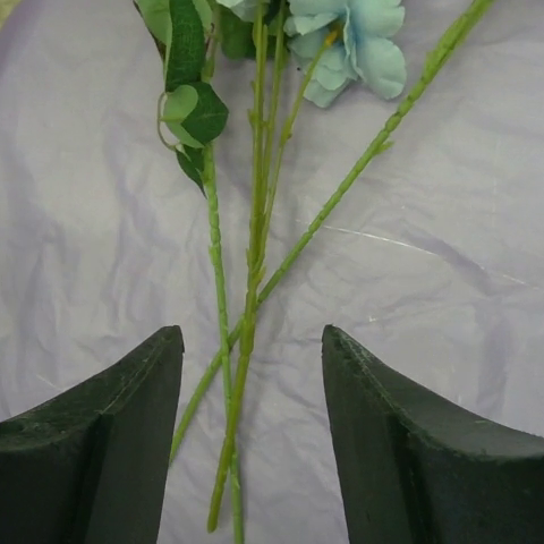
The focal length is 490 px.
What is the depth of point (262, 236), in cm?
27.1
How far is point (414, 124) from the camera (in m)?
0.266
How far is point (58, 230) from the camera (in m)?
0.340
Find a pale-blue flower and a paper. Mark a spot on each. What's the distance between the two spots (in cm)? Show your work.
Pale-blue flower: pixel (366, 57), depth: about 25.0 cm
Paper: pixel (513, 260), depth: about 25.0 cm
Offset in the image plane: about 12.8 cm
Depth offset = 25.0 - 25.0 = 0.0 cm
Straight-line distance = sqrt(offset in the image plane^2 + depth offset^2) = sqrt(12.8^2 + 0.0^2) = 12.8 cm
